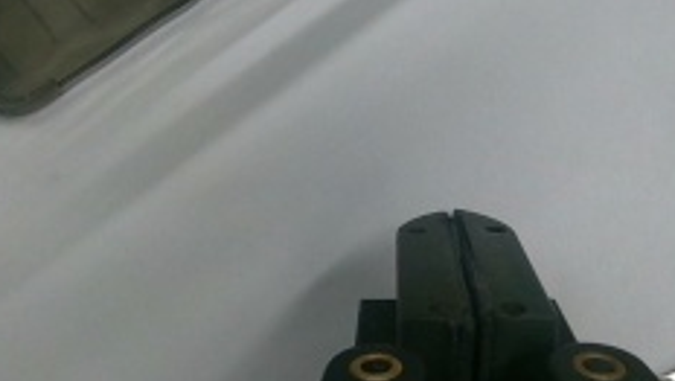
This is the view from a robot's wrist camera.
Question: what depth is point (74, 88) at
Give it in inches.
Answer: Roughly 5.6in.

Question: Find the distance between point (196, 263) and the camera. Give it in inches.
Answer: Point (196, 263) sits about 4.9in away.

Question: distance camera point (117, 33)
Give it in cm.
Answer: Roughly 13.9cm from the viewpoint.

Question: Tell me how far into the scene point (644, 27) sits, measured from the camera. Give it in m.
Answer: That's 0.136m.

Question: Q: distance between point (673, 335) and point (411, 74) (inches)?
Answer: ~2.9in

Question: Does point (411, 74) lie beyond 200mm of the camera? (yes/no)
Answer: No

